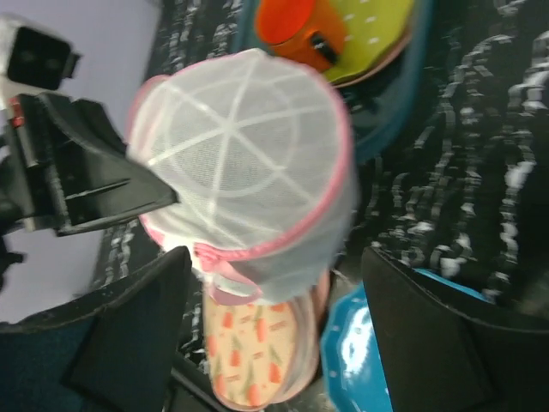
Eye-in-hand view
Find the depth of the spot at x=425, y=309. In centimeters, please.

8.3 cm

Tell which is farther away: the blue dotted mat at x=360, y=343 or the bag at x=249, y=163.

the blue dotted mat

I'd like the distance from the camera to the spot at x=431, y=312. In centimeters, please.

8.0 cm

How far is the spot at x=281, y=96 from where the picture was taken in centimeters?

23.0 cm

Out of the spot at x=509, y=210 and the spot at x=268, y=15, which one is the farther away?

the spot at x=268, y=15

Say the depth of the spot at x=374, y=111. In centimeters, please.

41.6 cm

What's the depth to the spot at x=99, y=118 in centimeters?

26.3 cm

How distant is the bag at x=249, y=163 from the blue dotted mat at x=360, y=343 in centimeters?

26.4 cm

